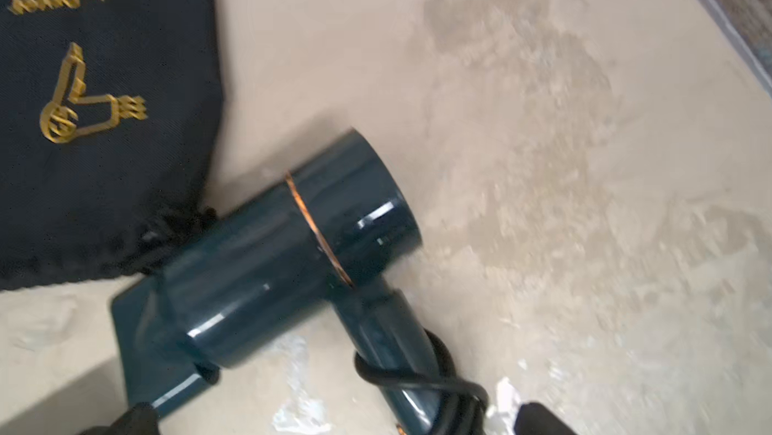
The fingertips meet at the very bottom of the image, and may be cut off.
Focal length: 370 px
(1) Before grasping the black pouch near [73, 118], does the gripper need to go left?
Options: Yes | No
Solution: Yes
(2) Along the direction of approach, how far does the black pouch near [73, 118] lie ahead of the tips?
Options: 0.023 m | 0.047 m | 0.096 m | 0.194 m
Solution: 0.194 m
